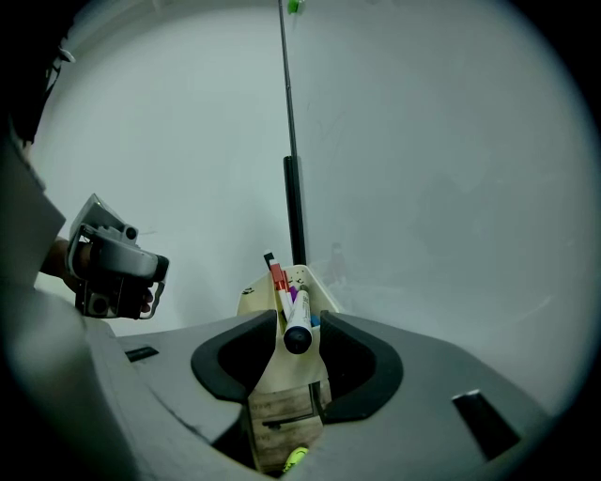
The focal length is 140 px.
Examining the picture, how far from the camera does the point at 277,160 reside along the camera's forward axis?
1.886ft

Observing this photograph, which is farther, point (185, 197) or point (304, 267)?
point (185, 197)

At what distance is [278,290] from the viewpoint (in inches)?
6.73

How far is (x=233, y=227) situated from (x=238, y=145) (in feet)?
1.192

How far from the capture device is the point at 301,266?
0.213 metres

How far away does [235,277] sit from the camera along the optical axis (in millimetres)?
616

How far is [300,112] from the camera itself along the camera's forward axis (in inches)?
5.27

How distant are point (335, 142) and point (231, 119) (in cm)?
70.3

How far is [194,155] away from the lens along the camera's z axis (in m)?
0.472

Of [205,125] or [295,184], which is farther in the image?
[205,125]

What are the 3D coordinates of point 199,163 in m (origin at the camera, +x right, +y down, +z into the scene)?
(-0.434, -0.325, 0.486)

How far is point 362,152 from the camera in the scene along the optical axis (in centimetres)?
6.0

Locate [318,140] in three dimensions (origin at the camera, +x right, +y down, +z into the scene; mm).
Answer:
(15, -84, 104)

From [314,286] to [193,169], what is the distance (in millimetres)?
672

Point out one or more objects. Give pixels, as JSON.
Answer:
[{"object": "holder", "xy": [281, 376]}]

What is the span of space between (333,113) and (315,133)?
0.036m

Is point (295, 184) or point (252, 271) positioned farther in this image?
point (252, 271)

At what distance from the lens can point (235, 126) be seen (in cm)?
49.3
